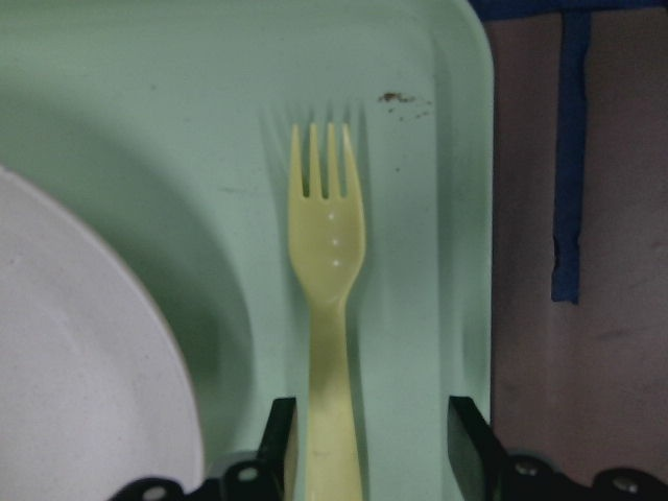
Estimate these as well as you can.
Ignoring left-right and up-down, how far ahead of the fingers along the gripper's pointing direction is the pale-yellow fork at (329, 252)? 0.008 metres
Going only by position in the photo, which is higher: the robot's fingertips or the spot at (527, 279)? the spot at (527, 279)
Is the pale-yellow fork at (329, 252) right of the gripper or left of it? left
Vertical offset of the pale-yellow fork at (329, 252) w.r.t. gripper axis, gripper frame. 0.057 metres up
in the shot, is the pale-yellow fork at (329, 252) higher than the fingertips yes
